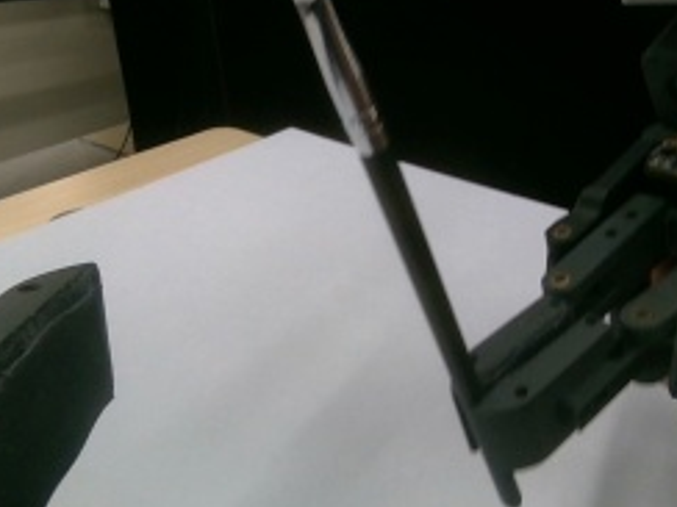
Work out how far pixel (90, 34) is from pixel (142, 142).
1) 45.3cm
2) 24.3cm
1
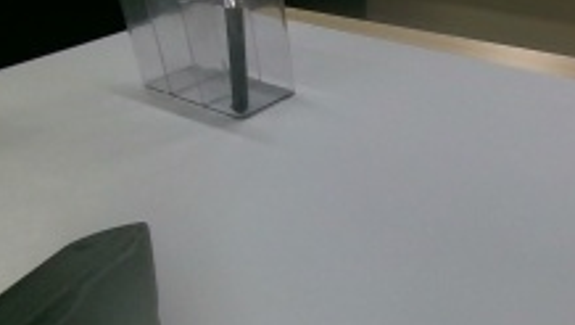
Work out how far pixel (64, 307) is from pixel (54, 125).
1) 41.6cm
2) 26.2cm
1
